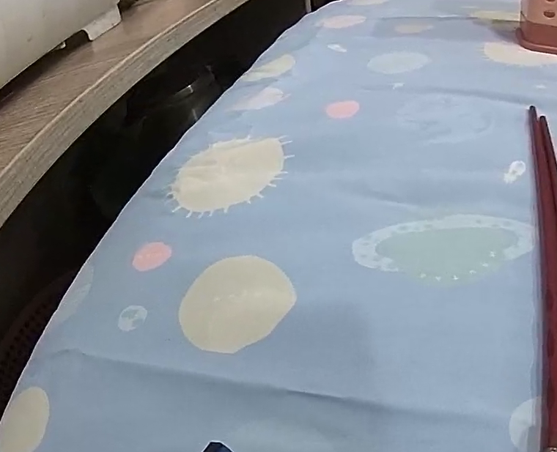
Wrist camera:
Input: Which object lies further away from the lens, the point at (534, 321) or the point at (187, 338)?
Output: the point at (187, 338)
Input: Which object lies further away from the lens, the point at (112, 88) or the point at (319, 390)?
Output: the point at (112, 88)
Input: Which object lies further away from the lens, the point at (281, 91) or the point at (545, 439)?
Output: the point at (281, 91)
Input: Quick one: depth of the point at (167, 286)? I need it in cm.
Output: ~19.0 cm
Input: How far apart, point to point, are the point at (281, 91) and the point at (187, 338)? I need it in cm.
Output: ~19.9 cm
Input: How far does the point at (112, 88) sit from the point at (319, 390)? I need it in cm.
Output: ~20.8 cm
